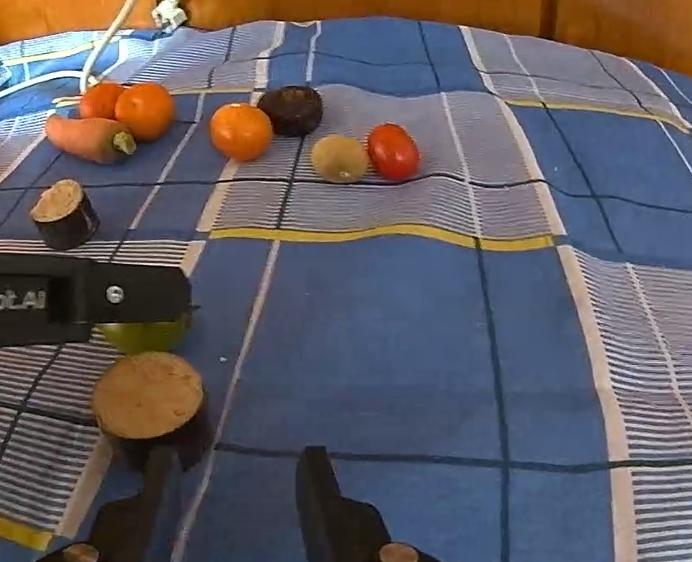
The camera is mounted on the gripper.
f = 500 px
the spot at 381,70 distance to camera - 34.9 cm
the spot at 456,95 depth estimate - 32.4 cm
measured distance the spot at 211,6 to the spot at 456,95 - 27.6 cm
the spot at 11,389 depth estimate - 16.0 cm
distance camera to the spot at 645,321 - 18.6 cm
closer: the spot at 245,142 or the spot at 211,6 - The spot at 245,142
